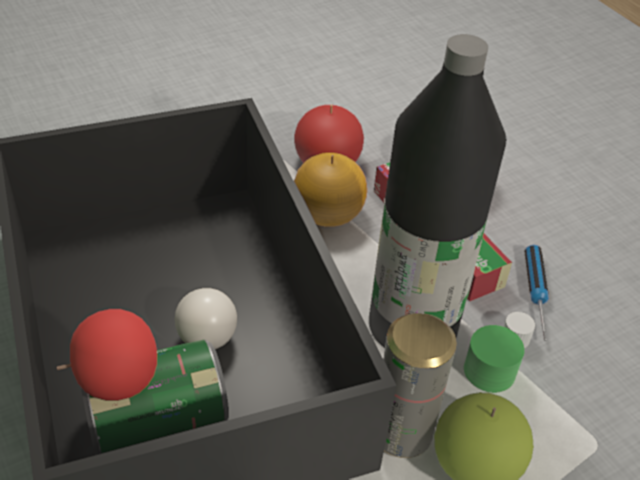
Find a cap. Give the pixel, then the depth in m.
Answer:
(521,326), 0.802 m

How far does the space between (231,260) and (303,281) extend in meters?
0.110

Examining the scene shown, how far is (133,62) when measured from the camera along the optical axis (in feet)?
3.705

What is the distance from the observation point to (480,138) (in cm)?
63.2

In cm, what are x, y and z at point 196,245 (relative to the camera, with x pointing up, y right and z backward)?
(-0.6, -12.9, -88.6)

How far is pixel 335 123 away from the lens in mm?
936

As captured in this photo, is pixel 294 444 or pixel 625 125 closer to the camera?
pixel 294 444

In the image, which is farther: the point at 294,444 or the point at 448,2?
the point at 448,2

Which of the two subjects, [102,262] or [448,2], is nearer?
[102,262]

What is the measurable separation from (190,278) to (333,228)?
16.7cm

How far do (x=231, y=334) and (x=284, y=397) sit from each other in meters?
0.075

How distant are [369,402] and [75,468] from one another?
8.37 inches

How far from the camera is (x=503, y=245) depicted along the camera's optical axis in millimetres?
914

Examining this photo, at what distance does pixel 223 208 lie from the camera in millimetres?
929

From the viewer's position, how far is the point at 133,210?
3.010 feet

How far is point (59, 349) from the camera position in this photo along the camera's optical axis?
0.781 m

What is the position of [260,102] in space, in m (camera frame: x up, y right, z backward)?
(0.175, -0.076, -1.079)

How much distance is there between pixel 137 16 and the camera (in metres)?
1.213
